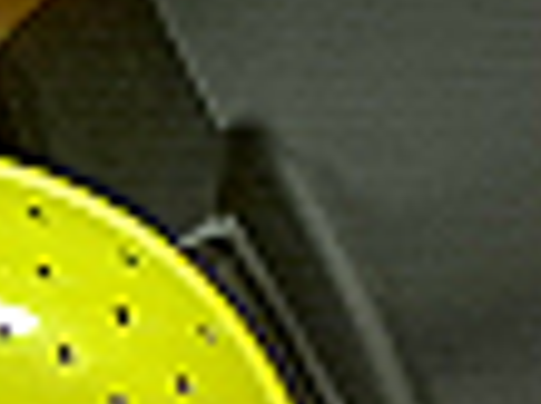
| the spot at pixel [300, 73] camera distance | 0.522 m |
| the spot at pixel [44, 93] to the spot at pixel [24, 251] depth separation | 0.542 m |
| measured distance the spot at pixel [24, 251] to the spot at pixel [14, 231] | 0.004 m |
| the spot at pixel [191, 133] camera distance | 0.576 m |
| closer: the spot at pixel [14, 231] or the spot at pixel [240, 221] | the spot at pixel [14, 231] |
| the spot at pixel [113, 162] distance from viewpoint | 0.619 m |
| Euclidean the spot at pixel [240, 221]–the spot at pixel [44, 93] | 0.229 m |
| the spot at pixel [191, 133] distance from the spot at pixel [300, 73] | 0.092 m |
